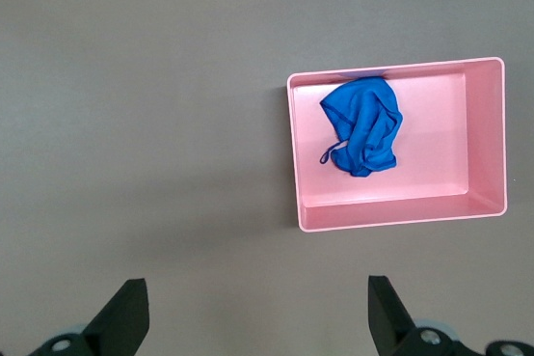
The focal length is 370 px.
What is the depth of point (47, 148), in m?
0.661
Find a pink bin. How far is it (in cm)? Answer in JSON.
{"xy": [487, 137], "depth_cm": 60.0}
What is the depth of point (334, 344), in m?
0.701
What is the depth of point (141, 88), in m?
0.648
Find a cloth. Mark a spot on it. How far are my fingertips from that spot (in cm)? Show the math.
Where the fingertips would meet: pixel (258, 284), depth ~ 16.4 cm
Cloth: pixel (362, 125), depth ~ 61.1 cm
Ahead = object depth - fingertip depth = 61.1 - 16.4 = 44.7 cm
Right of the fingertips ~ 14.2 cm
Down from the fingertips ~ -9.6 cm
Total distance = sqrt(ahead**2 + right**2 + down**2) = sqrt(44.7**2 + 14.2**2 + (-9.6)**2) = 47.9 cm
